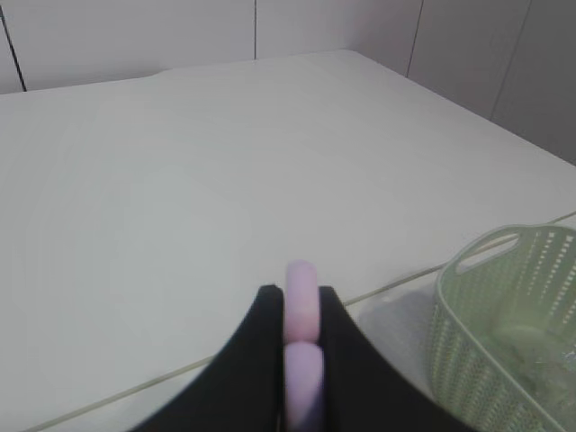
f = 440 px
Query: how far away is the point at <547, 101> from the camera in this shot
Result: About 44.1 inches
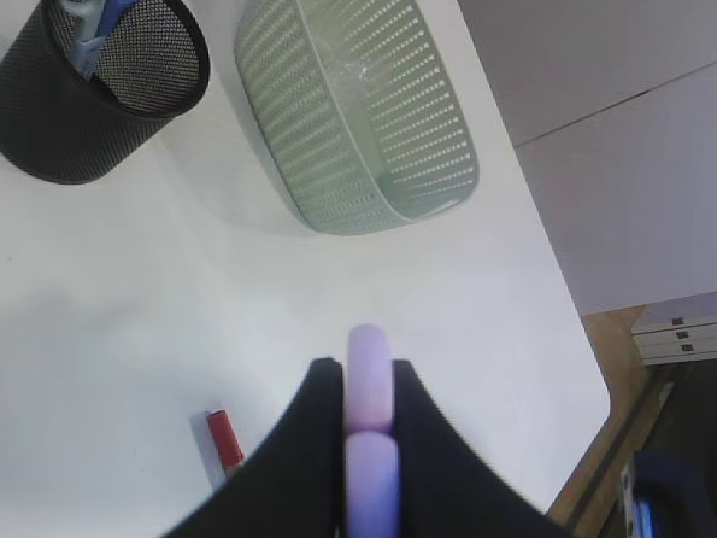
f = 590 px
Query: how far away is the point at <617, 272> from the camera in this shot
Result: About 50.4 inches
